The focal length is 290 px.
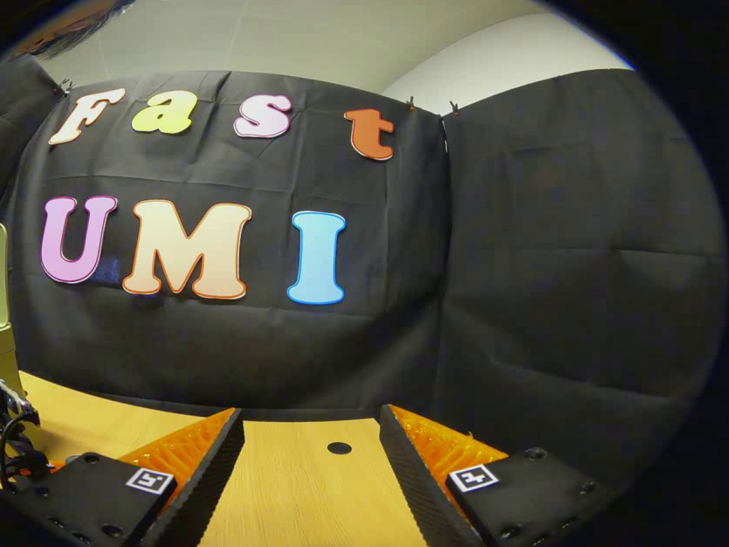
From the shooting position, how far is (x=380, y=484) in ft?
1.27

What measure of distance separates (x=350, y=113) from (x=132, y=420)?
52.16 inches

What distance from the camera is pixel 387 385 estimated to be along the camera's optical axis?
90.3cm

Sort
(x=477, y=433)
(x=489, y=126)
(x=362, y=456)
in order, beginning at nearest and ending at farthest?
(x=362, y=456)
(x=477, y=433)
(x=489, y=126)

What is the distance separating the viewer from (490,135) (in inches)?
35.57

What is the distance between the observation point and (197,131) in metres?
0.74

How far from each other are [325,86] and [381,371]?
127.8 centimetres

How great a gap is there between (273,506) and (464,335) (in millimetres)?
800

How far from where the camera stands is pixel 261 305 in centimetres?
76.5

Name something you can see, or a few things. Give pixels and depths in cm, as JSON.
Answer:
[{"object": "black cloth wall", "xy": [541, 270], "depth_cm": 73.1}]

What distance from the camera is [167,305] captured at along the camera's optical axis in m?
0.66

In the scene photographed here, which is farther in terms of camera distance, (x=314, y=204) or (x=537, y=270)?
(x=314, y=204)

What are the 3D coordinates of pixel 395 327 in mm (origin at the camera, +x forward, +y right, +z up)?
(939, 108, -196)

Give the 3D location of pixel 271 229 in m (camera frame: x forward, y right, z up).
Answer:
(0.802, -0.265, 0.152)

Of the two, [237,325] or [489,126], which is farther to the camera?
[489,126]

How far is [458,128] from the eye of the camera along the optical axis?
103.3 centimetres

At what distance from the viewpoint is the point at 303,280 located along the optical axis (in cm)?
82.1

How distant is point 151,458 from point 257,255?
762 mm
